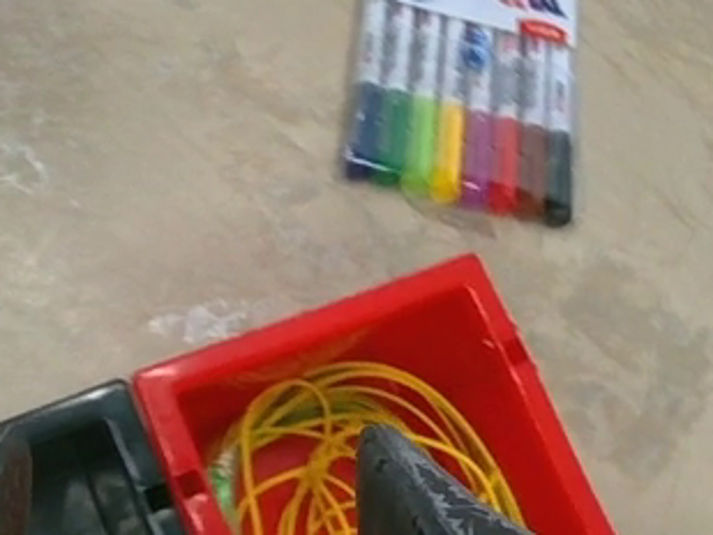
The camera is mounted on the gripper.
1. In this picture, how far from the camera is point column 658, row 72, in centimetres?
48.2 cm.
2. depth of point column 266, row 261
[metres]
0.385 m.
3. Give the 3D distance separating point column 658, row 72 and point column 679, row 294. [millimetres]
110 mm.
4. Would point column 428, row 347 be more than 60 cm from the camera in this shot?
Nope.
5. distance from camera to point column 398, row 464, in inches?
4.9 in.
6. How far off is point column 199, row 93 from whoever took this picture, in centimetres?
40.0 cm.
